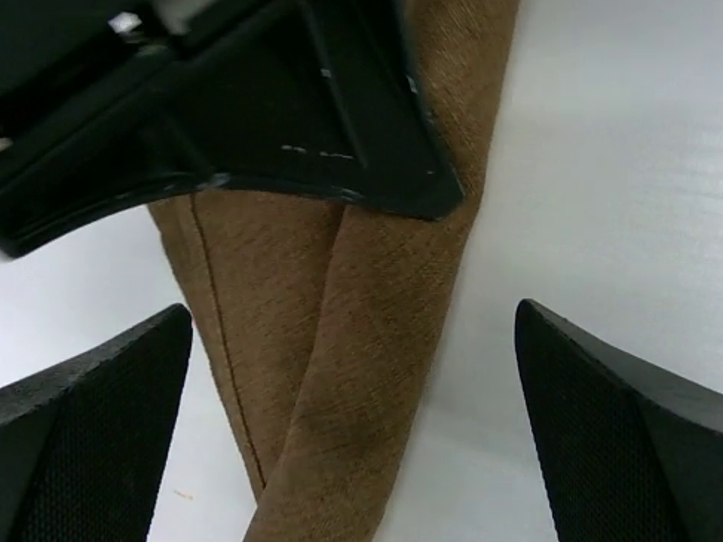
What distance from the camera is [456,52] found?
0.167 m

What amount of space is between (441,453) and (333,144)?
0.113 metres

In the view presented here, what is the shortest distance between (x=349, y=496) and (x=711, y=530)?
12.7cm

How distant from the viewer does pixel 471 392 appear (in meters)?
0.191

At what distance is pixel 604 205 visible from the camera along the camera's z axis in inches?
6.71

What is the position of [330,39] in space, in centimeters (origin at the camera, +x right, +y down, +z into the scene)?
(-0.7, -5.1, 12.5)

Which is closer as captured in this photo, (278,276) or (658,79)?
(658,79)

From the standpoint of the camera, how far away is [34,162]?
0.097 metres

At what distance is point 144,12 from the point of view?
9.9 centimetres

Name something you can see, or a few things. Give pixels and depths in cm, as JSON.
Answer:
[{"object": "napkin", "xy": [361, 373], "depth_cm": 18.0}]

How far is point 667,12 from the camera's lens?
162 mm

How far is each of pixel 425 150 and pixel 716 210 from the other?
8.1 centimetres

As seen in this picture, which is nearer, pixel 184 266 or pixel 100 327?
pixel 184 266

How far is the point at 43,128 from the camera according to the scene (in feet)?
0.315

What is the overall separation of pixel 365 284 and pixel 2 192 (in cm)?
10.5

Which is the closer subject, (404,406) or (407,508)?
(404,406)

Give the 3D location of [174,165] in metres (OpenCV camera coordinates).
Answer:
(-0.037, -0.021, 0.115)

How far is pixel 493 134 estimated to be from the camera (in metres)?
0.182
